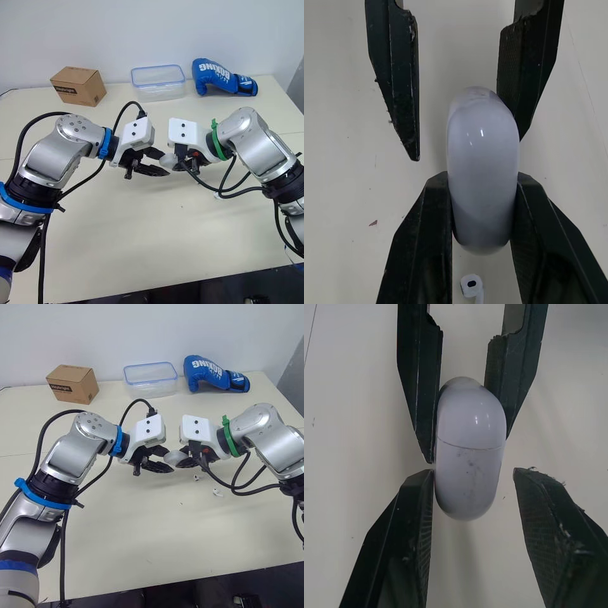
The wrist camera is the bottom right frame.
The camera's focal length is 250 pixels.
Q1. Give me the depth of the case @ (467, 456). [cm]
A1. Around 7.5 centimetres

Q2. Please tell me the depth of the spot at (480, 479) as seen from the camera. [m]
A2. Around 0.077 metres

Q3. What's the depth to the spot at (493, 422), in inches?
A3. Around 3.0 inches

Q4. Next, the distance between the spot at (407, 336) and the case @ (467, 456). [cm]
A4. Around 4.5 centimetres

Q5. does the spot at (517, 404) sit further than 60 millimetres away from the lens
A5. Yes

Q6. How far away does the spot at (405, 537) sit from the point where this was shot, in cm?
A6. Around 6.2 centimetres

